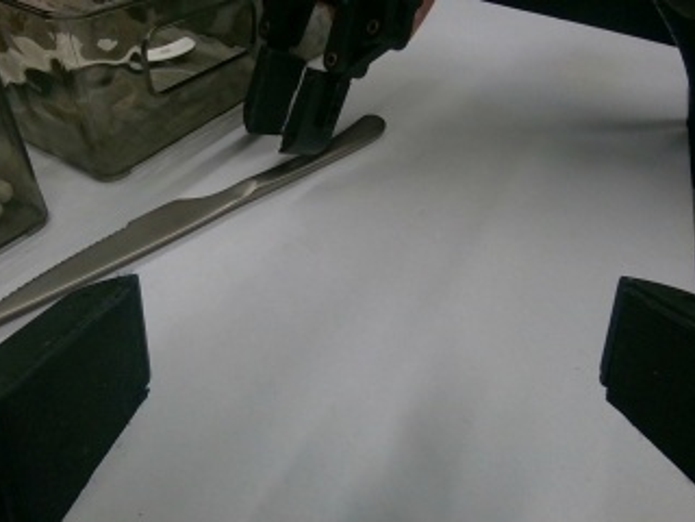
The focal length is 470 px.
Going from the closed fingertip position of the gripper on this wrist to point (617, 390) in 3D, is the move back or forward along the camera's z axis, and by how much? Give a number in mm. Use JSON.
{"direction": "back", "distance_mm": 38}

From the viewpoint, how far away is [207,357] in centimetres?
16.5

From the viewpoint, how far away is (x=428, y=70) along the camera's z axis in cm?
36.2

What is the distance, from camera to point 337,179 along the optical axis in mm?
250

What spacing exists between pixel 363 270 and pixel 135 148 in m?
0.13

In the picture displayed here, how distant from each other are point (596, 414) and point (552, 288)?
0.06 m

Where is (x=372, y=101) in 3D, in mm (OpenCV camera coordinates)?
(16, -107, 316)

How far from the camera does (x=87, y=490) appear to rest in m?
0.13

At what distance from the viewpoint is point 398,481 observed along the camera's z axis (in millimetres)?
144

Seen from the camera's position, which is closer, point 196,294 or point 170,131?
point 196,294

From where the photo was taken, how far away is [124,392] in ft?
0.26

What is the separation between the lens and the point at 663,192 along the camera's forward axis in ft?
0.92

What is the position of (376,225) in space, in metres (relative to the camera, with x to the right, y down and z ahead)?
(0.014, -0.017, 0.227)

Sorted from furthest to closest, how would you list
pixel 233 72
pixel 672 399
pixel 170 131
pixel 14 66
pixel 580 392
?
pixel 233 72, pixel 170 131, pixel 14 66, pixel 580 392, pixel 672 399

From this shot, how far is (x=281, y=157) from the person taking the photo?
25.7 centimetres

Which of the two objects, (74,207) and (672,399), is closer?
(672,399)

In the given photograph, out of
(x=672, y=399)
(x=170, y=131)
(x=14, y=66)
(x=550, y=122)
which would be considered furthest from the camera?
(x=550, y=122)

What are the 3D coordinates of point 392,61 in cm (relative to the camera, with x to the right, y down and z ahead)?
(3.4, -15.3, 36.5)

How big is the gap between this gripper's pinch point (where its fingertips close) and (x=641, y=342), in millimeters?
57

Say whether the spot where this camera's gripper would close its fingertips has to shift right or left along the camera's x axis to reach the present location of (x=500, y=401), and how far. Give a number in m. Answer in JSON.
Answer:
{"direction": "right", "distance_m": 0.048}

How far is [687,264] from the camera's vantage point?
0.24 metres

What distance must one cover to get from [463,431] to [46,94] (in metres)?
0.22

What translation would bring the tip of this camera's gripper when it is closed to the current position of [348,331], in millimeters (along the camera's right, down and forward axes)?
(-6, 20, 68)

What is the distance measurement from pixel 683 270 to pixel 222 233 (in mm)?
221

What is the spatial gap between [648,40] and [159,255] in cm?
52.3

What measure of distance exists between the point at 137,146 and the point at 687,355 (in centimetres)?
23.2
